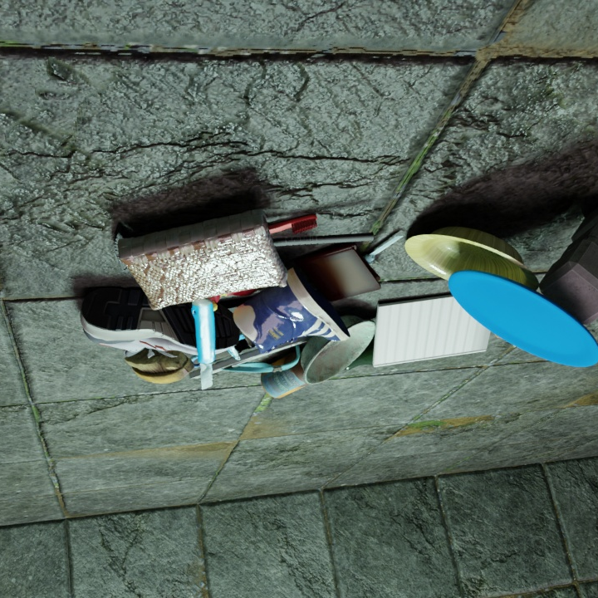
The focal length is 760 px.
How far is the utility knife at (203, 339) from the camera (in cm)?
107.5
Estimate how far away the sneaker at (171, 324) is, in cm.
113.9
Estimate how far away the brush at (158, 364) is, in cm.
123.2
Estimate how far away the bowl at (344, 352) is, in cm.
131.2
